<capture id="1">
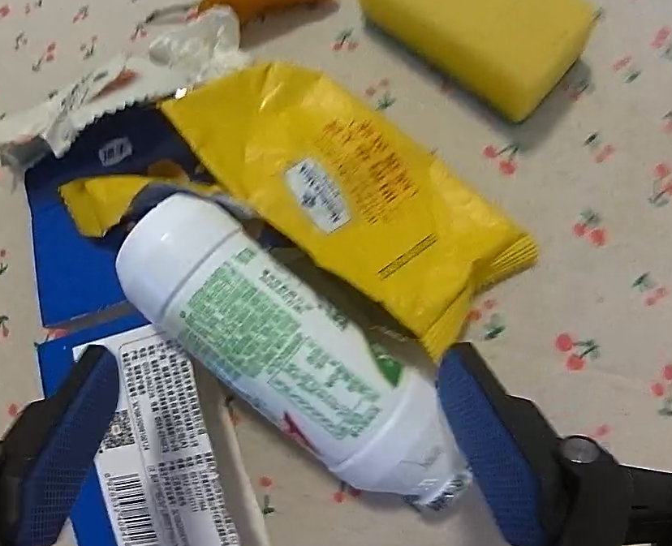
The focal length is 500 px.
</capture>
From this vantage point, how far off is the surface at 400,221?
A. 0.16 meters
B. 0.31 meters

A

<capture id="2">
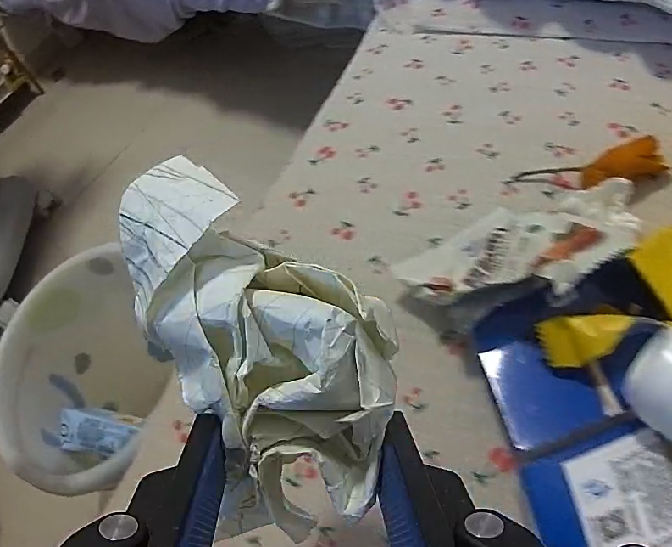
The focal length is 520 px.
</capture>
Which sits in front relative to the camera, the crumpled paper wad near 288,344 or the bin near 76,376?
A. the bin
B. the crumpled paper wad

B

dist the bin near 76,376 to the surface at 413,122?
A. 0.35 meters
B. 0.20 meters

A

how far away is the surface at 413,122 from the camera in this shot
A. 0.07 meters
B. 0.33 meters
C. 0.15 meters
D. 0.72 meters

B

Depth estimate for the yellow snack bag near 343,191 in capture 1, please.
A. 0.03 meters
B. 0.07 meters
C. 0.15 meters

C

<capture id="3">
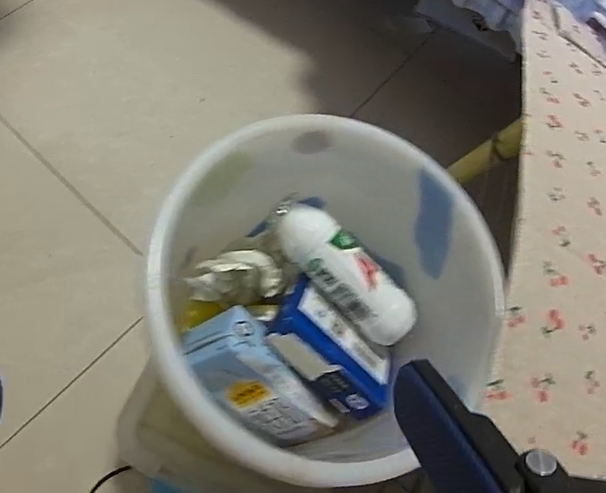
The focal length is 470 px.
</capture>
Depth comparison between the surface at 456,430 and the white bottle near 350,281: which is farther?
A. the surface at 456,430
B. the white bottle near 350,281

B

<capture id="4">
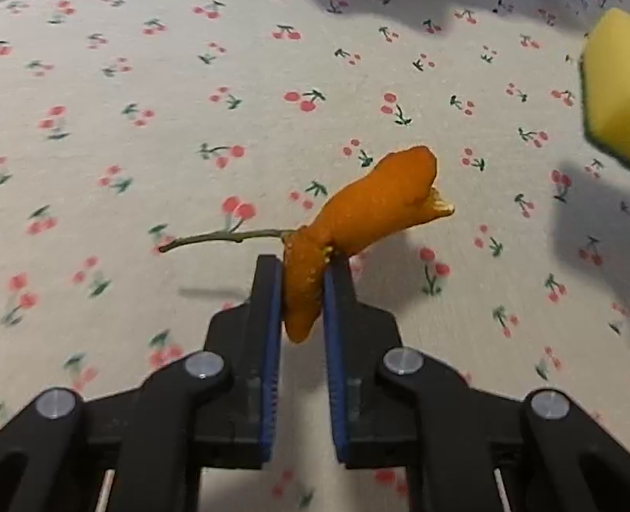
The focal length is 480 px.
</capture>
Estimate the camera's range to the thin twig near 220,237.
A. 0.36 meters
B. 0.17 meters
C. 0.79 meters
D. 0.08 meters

B

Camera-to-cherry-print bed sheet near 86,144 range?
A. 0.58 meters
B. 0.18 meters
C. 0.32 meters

B

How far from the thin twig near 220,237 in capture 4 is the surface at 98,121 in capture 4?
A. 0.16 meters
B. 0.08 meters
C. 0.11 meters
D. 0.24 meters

B

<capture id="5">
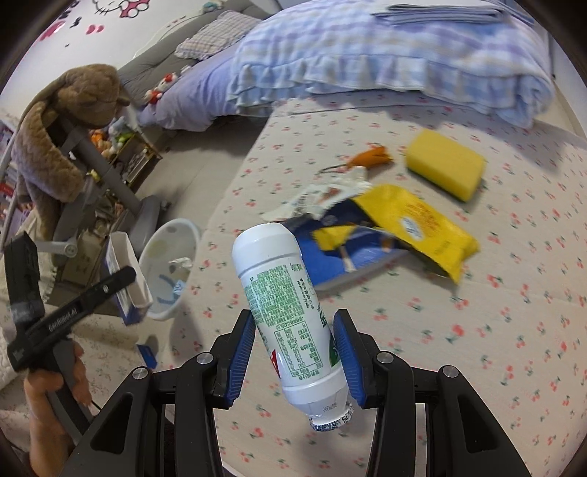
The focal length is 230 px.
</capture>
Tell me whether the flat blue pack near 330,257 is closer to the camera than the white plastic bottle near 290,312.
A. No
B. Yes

A

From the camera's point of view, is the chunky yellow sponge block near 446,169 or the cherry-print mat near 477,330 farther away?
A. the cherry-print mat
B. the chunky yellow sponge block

B

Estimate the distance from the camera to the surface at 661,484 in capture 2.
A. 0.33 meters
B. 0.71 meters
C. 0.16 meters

C

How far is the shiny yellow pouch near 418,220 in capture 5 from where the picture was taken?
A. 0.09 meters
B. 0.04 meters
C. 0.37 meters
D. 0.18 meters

D

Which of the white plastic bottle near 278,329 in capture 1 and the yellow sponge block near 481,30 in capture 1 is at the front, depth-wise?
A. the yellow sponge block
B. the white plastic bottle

B

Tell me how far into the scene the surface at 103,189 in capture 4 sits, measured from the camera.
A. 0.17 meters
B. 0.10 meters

A

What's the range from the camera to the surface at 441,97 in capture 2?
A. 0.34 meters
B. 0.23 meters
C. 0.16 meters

A

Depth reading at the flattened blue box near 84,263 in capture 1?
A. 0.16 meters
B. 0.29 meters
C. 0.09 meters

A

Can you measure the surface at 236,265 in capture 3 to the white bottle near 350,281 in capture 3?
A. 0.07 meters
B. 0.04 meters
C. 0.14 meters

A

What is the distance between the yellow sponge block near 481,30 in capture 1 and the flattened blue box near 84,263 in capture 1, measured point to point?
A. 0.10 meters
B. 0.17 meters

B

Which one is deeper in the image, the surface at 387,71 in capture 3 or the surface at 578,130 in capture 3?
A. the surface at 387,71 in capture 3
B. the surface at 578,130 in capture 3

A

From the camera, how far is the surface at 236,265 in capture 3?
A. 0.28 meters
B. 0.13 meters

A

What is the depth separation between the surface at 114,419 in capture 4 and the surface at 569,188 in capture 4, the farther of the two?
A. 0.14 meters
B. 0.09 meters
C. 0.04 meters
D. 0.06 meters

A

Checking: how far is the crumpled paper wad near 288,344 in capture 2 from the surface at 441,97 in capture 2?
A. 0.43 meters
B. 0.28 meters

B

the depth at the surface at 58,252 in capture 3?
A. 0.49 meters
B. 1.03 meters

A

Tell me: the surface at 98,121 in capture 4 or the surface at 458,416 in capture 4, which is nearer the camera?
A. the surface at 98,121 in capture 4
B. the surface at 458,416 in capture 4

B

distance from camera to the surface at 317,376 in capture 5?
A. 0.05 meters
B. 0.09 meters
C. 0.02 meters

B

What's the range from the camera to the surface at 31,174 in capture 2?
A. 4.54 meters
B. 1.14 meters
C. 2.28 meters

B

